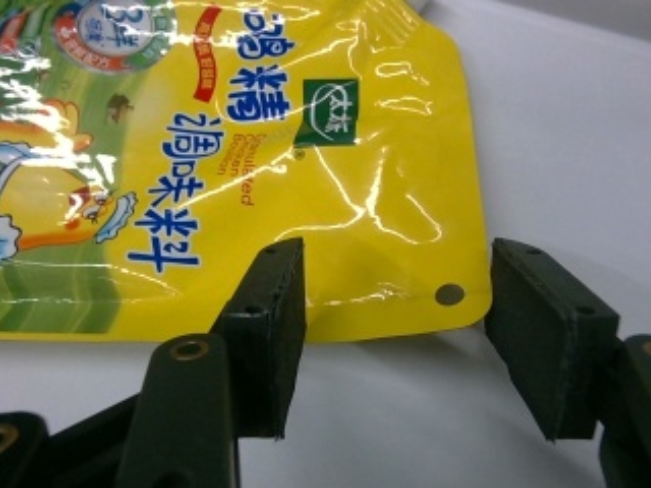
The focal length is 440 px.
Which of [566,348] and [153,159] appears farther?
[153,159]

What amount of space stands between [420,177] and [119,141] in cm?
9.9

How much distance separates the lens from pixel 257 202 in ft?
0.435

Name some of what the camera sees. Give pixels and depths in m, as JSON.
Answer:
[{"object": "pouch", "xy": [194, 153], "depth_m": 0.147}]

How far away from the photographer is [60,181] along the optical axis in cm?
14.3

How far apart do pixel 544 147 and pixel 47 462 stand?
0.138 m

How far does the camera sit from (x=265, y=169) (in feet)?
0.451

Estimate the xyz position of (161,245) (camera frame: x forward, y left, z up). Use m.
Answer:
(0.132, 0.047, 0.000)

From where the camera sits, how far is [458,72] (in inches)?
5.47

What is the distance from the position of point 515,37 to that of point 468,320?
4.61 inches

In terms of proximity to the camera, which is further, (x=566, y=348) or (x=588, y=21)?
(x=588, y=21)

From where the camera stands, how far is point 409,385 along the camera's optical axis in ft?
0.360

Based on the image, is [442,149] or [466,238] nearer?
[466,238]

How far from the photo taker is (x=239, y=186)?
13.6 cm

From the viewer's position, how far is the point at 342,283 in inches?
4.14

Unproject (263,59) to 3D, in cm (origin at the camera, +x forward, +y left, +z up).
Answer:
(15.8, 2.2, 6.5)

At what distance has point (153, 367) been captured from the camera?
64mm

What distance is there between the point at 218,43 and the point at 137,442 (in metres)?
0.147
